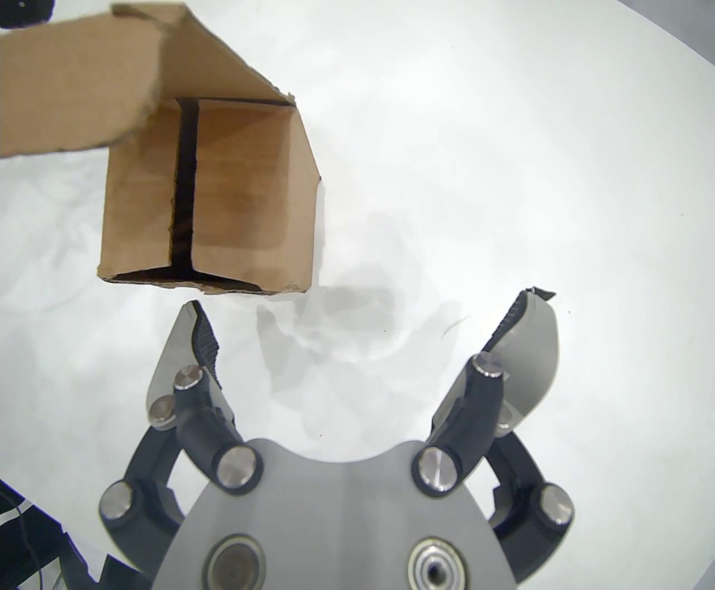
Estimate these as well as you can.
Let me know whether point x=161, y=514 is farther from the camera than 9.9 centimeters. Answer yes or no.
no

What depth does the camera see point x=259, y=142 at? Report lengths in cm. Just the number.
11.4

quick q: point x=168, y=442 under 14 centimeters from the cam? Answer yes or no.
yes

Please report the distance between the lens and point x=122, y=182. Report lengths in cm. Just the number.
11.4

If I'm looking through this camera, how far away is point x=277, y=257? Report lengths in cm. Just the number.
11.6

